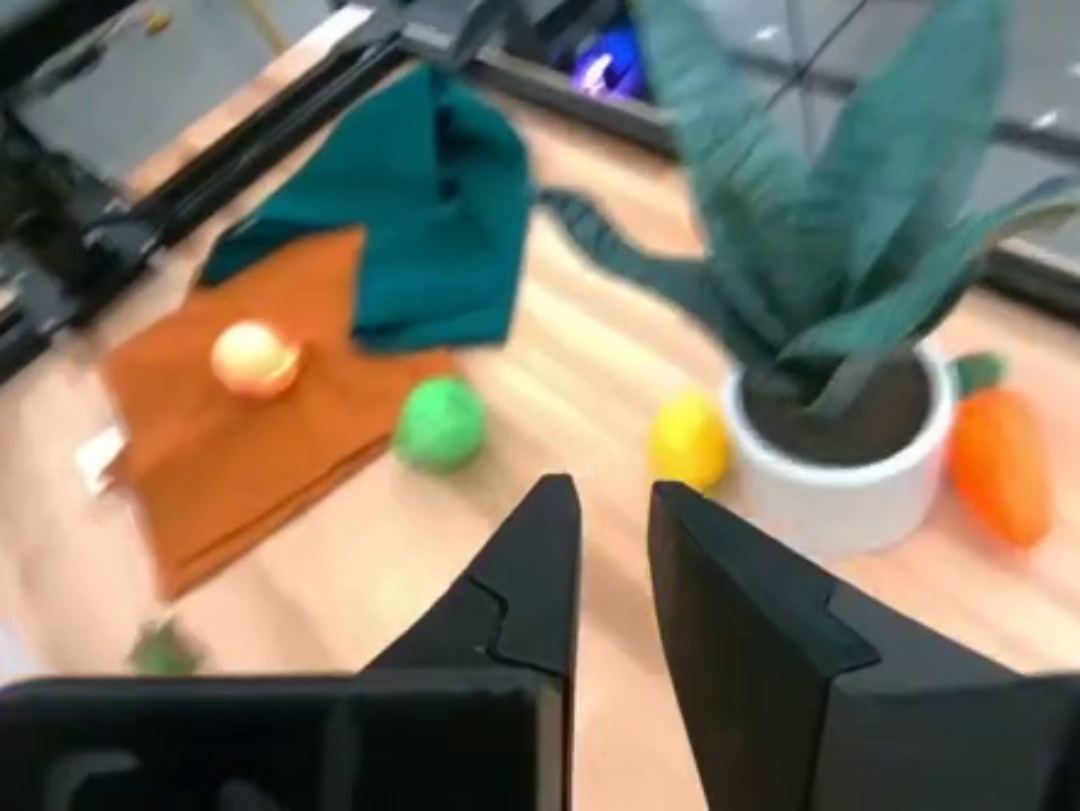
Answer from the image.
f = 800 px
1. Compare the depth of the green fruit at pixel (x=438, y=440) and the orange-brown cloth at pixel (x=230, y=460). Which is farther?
orange-brown cloth
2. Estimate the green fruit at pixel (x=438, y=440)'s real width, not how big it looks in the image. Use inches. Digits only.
1.9
